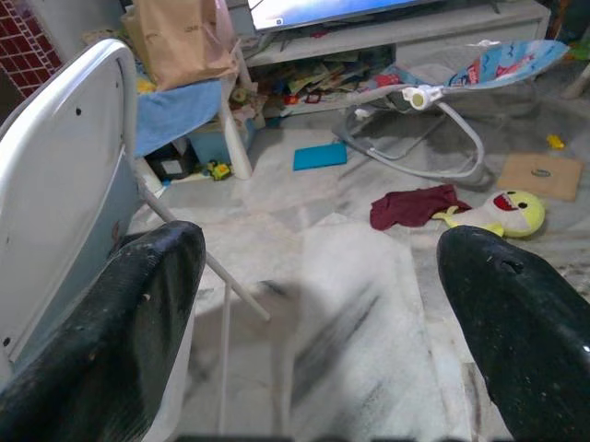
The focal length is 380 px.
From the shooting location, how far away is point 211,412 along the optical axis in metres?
0.811

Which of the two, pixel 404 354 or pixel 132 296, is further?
pixel 404 354

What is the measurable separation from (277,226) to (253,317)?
0.337m

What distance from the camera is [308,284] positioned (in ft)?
3.317

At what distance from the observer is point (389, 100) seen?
1240 millimetres

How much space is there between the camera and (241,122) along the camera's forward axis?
142.3 cm

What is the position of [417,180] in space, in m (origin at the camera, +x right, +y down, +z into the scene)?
(0.386, -0.127, 1.237)

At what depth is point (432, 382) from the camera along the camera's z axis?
766 millimetres

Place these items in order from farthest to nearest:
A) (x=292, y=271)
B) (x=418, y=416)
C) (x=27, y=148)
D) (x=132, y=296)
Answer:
1. (x=292, y=271)
2. (x=418, y=416)
3. (x=27, y=148)
4. (x=132, y=296)

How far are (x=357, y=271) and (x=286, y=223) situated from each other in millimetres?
306

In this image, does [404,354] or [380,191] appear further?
[380,191]

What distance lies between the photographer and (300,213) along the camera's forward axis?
4.048 ft

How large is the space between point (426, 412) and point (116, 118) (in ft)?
2.445

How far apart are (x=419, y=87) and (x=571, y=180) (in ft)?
1.706

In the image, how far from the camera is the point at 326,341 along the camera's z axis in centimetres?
87.9

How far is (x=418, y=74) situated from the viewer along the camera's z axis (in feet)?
4.583

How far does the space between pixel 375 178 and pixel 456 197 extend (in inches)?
10.78

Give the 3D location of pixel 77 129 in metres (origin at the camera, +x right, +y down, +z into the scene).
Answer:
(-0.236, -0.096, 0.401)

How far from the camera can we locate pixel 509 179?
115.3 centimetres

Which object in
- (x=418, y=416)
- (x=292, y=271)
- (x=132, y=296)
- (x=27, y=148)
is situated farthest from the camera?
(x=292, y=271)

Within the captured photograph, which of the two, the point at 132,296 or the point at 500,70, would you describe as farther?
the point at 500,70

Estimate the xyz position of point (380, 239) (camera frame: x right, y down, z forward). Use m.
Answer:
(0.231, 0.057, 1.076)

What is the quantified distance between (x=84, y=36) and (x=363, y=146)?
107.3 cm
